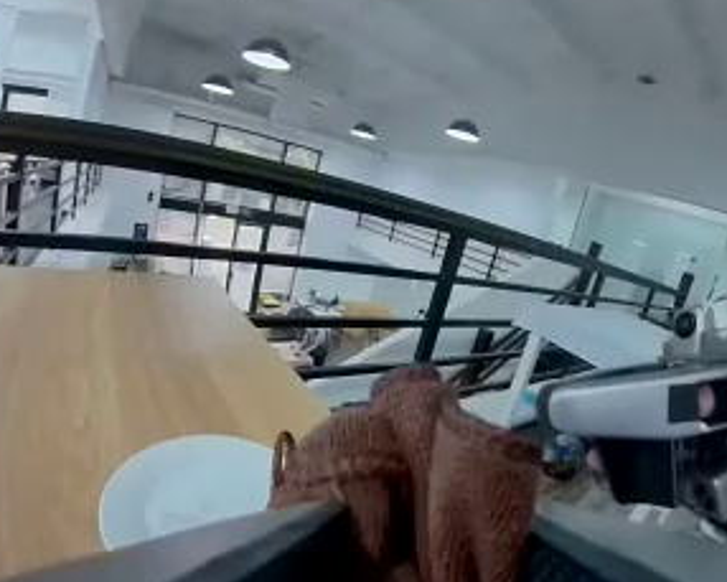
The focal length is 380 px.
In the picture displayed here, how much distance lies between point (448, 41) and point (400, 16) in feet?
2.559

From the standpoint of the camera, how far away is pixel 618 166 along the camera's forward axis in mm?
4587

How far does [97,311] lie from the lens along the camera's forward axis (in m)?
0.513

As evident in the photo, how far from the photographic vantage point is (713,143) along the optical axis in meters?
3.558

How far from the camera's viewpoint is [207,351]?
1.589 feet

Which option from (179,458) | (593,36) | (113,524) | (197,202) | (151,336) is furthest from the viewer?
(197,202)

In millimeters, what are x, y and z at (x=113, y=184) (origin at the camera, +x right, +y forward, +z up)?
(-4519, 6309, 1928)

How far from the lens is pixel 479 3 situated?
11.886 ft

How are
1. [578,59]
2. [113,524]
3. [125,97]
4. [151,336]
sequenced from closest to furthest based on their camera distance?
[113,524] < [151,336] < [578,59] < [125,97]

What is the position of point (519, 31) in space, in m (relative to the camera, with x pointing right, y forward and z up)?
(1.808, 3.933, 3.189)

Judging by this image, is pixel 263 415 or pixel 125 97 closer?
pixel 263 415

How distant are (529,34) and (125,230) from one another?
717.0cm

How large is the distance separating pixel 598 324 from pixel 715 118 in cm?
465.0

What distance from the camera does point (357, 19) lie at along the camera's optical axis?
4523mm

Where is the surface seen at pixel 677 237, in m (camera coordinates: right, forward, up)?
(4.673, 4.636, 0.864)

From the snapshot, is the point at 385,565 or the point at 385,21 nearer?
the point at 385,565

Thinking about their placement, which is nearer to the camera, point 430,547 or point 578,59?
point 430,547

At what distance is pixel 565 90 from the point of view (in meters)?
4.938

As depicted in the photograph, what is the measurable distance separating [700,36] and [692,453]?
4800mm

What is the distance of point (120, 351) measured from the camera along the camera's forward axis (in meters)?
0.429

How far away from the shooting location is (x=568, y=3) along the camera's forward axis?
3.113 meters

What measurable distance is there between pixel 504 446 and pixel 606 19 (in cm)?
485.9
